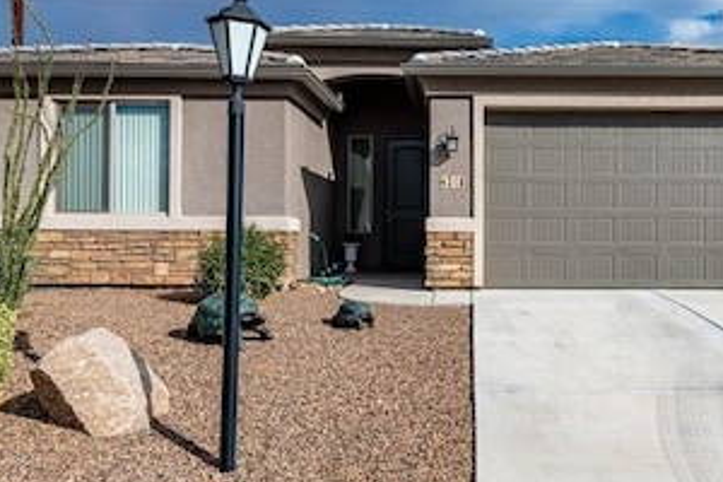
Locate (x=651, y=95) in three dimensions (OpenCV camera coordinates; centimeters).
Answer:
(395, -199, 999)

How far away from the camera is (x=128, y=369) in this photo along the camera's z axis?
15.7ft

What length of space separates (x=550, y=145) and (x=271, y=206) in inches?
155

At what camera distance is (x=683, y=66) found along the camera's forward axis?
31.9ft

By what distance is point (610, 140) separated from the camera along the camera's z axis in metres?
10.2

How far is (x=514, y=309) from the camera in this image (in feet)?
28.1

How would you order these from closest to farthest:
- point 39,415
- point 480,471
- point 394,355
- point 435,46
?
point 480,471 → point 39,415 → point 394,355 → point 435,46

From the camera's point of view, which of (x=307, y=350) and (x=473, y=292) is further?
(x=473, y=292)

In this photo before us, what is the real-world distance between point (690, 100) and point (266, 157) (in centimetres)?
583

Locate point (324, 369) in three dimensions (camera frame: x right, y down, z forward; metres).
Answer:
(-0.27, 1.02, 6.07)

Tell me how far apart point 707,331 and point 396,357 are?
313 centimetres

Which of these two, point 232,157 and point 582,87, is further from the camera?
point 582,87

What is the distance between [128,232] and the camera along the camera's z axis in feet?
35.9

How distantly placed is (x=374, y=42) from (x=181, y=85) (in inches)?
183

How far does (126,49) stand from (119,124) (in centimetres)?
152

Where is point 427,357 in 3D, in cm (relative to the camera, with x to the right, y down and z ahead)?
(58, 99, 644)

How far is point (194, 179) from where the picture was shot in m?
10.9

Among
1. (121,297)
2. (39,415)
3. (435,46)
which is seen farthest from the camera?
(435,46)

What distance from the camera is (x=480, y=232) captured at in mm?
10297

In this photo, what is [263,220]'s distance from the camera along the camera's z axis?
34.8ft

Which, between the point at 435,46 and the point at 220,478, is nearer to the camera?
the point at 220,478

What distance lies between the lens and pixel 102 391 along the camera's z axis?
15.1ft

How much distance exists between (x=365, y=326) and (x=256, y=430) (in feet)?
9.93
